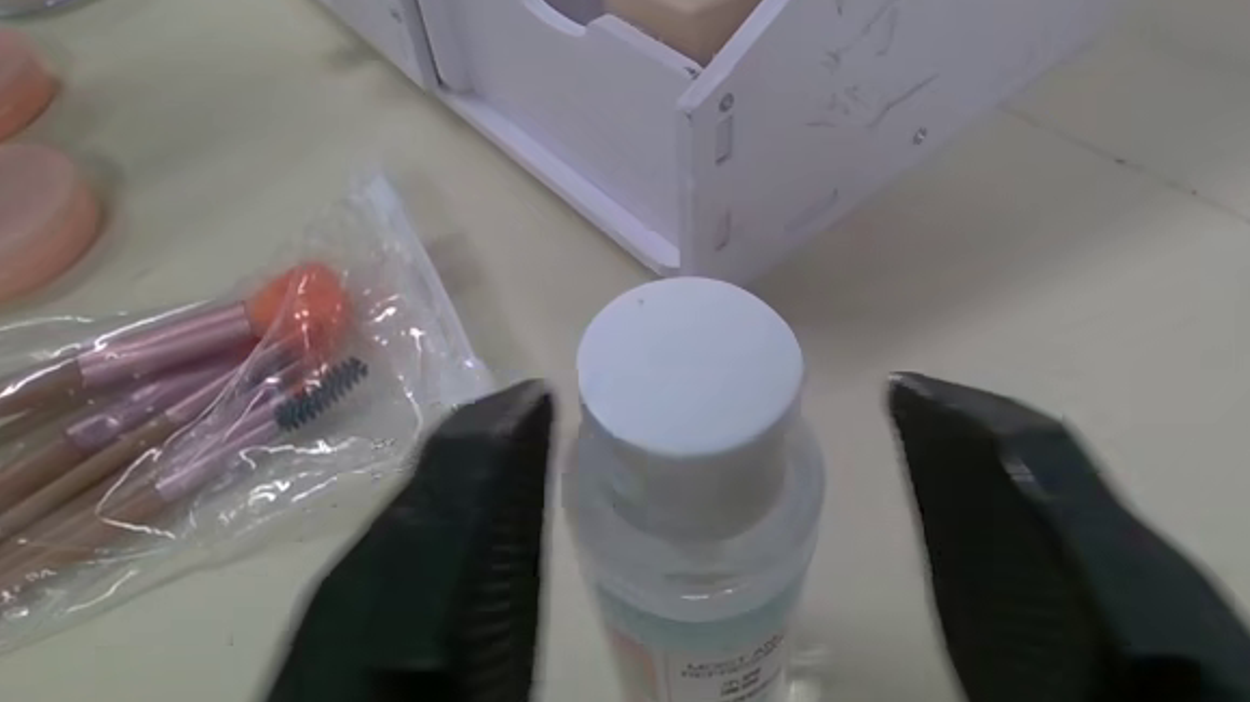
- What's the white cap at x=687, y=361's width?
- 2.2 cm
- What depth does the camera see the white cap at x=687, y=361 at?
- 8.5 cm
